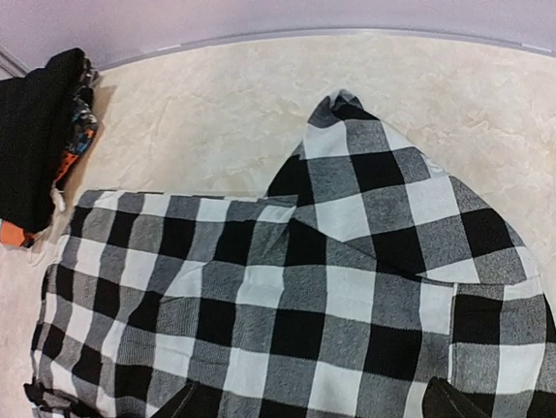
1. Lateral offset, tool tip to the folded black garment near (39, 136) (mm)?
left by 336
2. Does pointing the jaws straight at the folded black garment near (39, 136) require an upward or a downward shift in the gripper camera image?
up
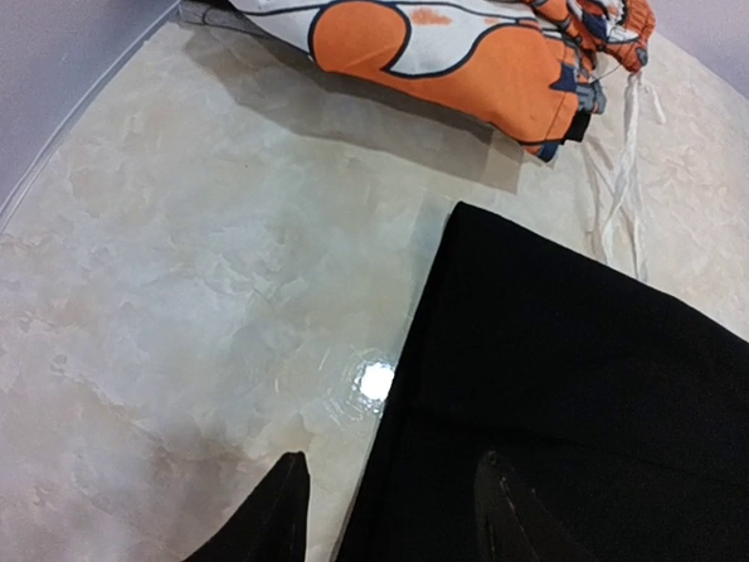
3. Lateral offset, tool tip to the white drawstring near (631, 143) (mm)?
right by 136
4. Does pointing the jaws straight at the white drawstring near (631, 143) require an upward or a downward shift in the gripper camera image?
up
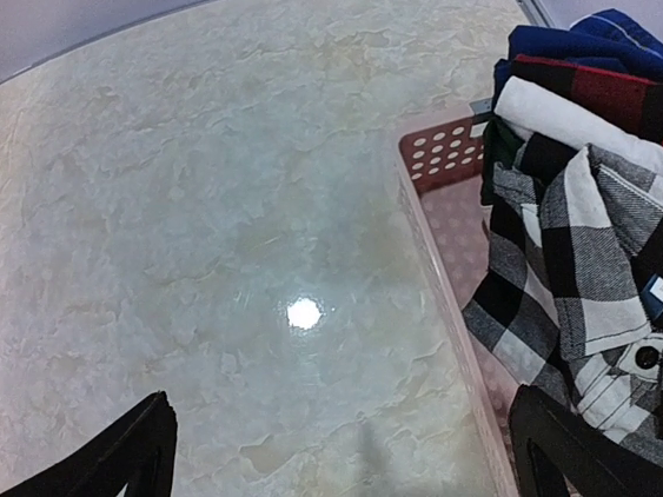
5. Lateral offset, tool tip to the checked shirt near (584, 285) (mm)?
right by 118
